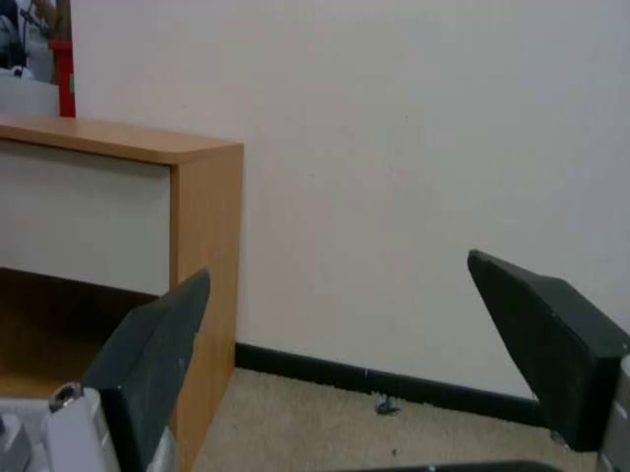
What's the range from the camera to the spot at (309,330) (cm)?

86.5 centimetres

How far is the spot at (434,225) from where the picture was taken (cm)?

77.8 centimetres

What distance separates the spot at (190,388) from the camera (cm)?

56.3 centimetres

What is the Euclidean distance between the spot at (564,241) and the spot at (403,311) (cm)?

40.5 centimetres

